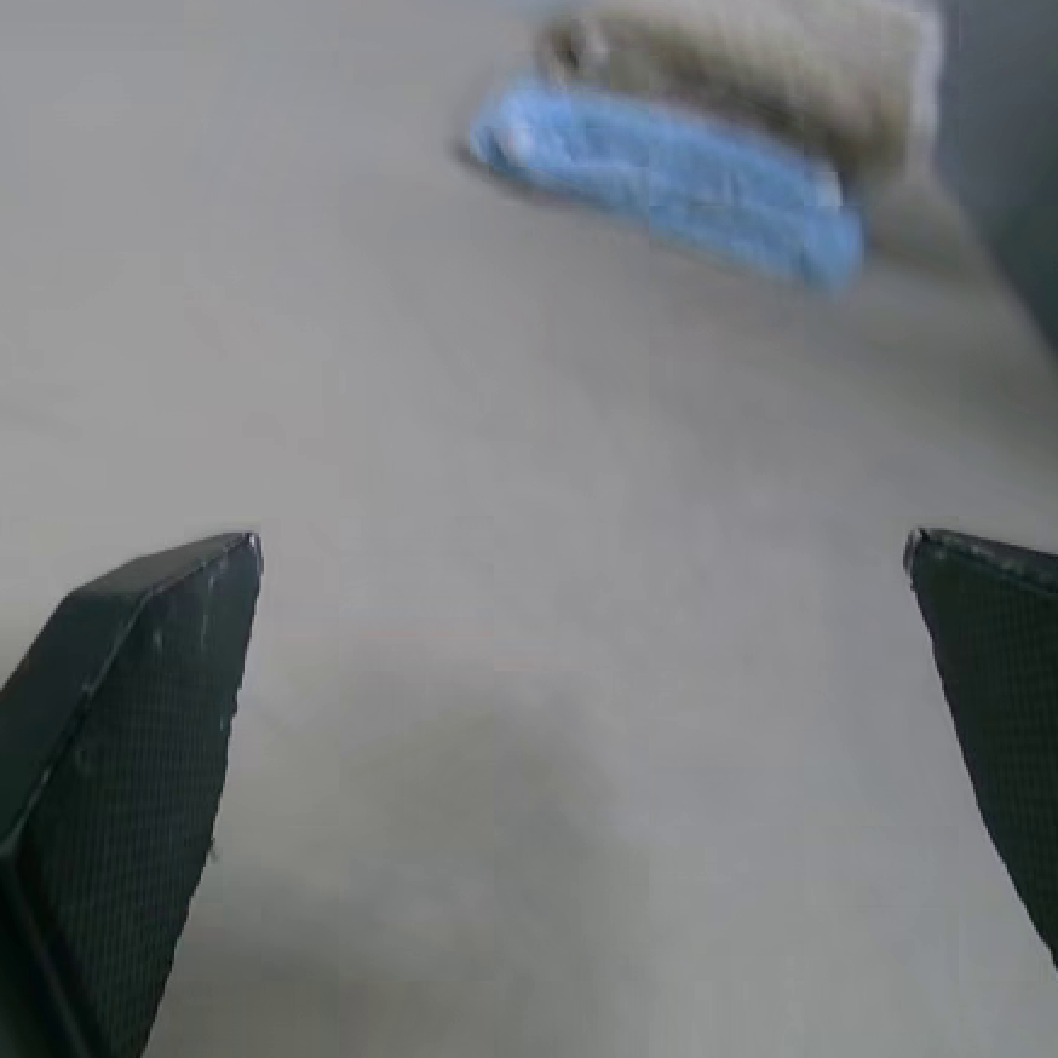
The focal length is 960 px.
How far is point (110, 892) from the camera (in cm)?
6.7
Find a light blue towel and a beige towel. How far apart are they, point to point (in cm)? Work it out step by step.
Light blue towel: at (705, 185), depth ≈ 36.7 cm
Beige towel: at (814, 47), depth ≈ 33.9 cm
Gap in the image plane ≈ 5.3 cm
Depth gap = 36.7 − 33.9 = 2.8 cm
Total distance = √(gap in the image plane² + depth gap²) = √(5.3² + 2.8²) = 6.0 cm
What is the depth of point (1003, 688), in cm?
8.5
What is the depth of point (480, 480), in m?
0.214
